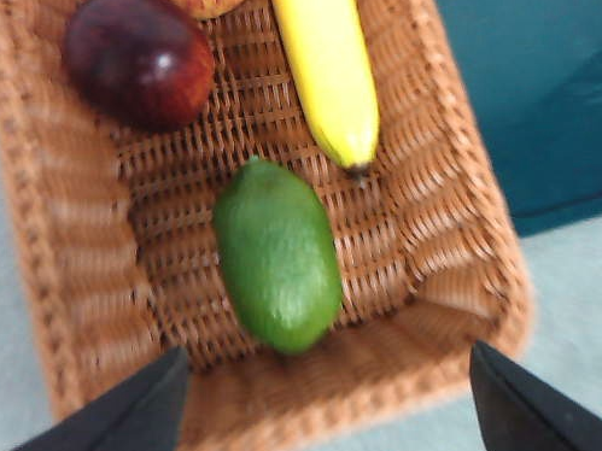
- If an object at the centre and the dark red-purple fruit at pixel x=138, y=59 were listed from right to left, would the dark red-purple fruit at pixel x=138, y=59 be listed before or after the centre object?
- After.
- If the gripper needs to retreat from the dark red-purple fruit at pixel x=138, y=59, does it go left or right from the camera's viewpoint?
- Right.
